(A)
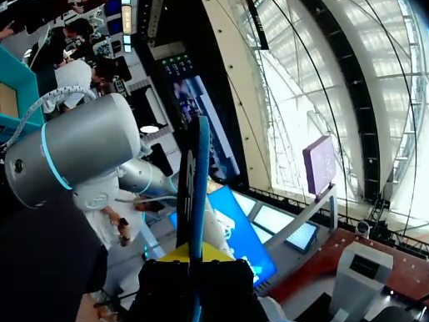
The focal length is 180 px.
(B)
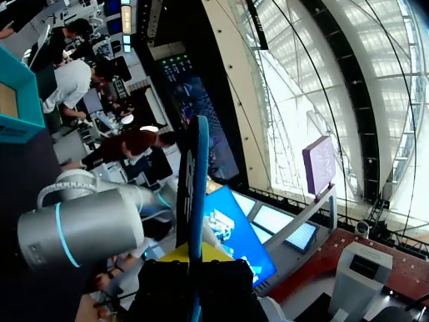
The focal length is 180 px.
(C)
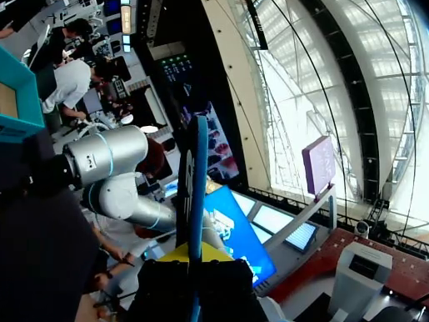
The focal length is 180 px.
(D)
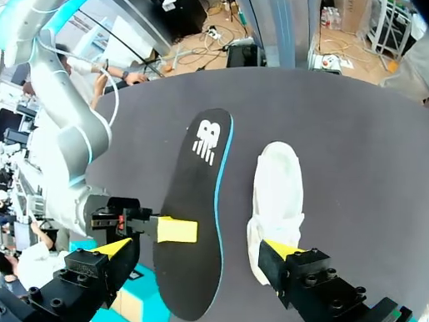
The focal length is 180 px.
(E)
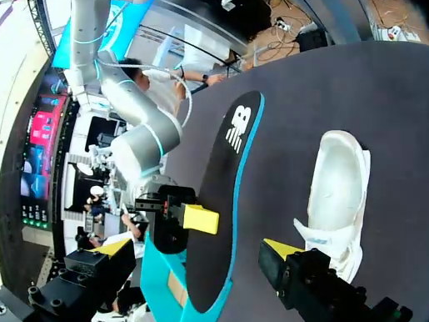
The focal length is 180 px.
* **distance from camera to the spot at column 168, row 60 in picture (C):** 6.5 m.
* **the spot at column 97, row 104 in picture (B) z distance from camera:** 1.8 m.
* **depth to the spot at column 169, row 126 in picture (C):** 7.5 m.
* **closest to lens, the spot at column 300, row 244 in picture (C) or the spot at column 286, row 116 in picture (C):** The spot at column 300, row 244 in picture (C).
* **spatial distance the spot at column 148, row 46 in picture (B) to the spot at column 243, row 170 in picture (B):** 6.9 m.
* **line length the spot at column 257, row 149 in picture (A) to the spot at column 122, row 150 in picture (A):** 6.6 m.
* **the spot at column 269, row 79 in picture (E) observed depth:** 0.5 m.
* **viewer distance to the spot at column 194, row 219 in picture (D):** 0.2 m.
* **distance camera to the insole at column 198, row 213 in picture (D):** 0.2 m.
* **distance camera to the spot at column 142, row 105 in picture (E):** 0.4 m.
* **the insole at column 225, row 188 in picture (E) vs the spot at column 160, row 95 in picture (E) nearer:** The insole at column 225, row 188 in picture (E).
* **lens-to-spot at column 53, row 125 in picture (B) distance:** 1.2 m.
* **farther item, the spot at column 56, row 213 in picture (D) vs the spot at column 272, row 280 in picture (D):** The spot at column 56, row 213 in picture (D).
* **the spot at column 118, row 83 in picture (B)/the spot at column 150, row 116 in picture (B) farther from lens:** The spot at column 150, row 116 in picture (B).
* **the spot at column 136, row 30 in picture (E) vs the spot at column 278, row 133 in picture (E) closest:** The spot at column 278, row 133 in picture (E).
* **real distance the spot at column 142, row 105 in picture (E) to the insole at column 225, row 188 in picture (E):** 0.3 m.
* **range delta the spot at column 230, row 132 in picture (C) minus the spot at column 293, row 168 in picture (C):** 1.4 m.
